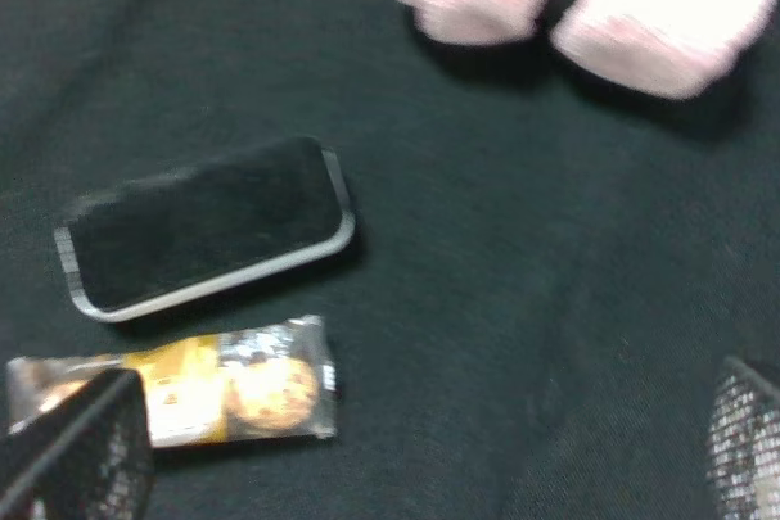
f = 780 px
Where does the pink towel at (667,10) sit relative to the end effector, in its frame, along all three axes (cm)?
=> Right by 13.0 cm, up by 2.1 cm and forward by 28.0 cm
